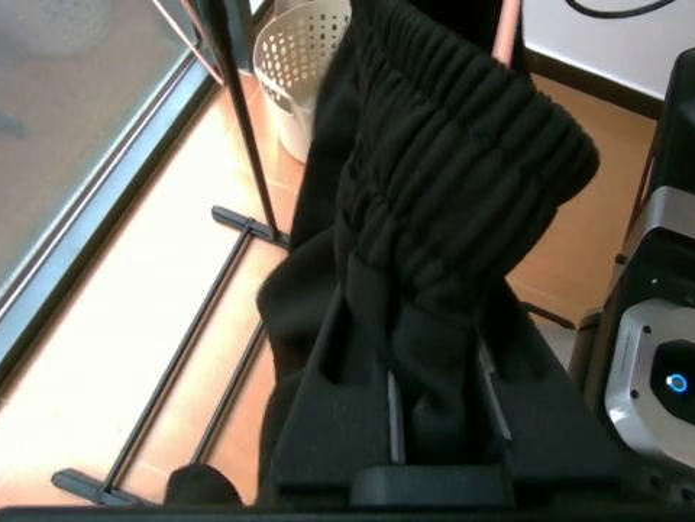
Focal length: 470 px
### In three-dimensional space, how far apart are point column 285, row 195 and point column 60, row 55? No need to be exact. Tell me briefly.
The distance separating point column 285, row 195 and point column 60, row 55 is roughly 26 in.

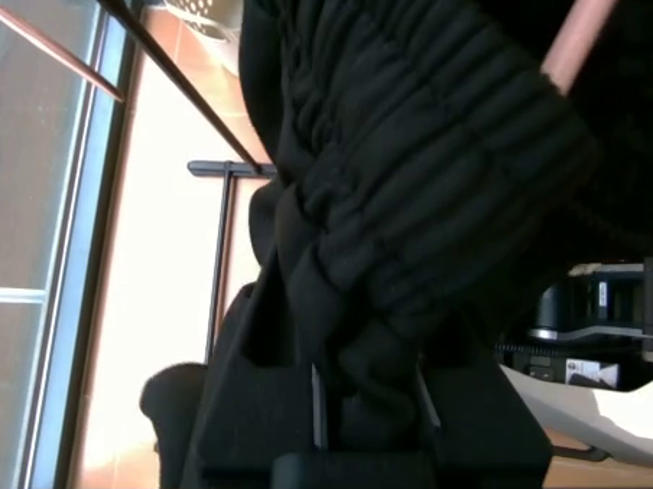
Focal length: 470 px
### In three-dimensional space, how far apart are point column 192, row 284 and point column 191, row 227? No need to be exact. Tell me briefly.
The distance separating point column 192, row 284 and point column 191, row 227 is roughly 7 in.

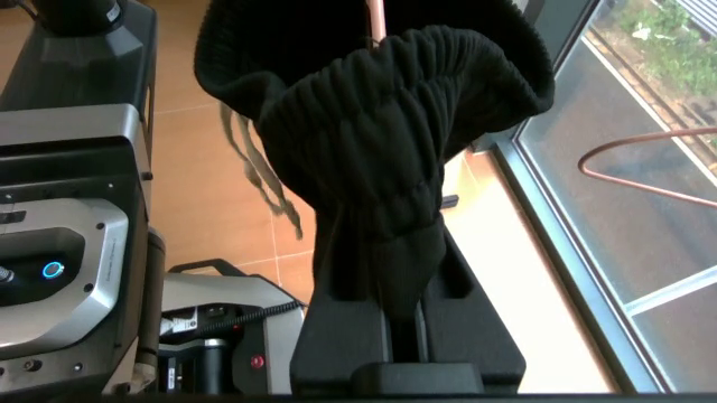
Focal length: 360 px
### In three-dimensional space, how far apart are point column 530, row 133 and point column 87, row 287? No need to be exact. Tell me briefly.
The distance separating point column 530, row 133 and point column 87, row 287 is roughly 61 in.

